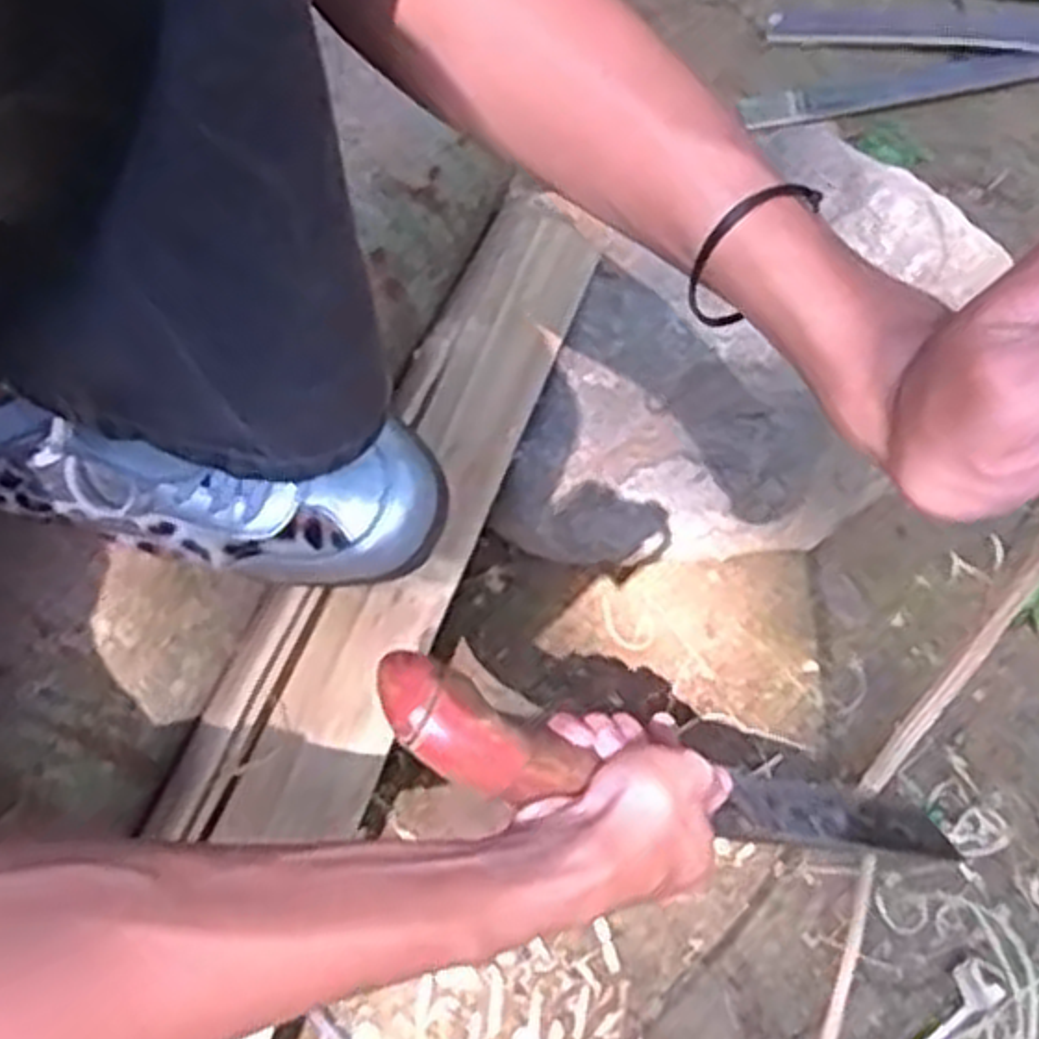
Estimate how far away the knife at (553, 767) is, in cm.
57.4
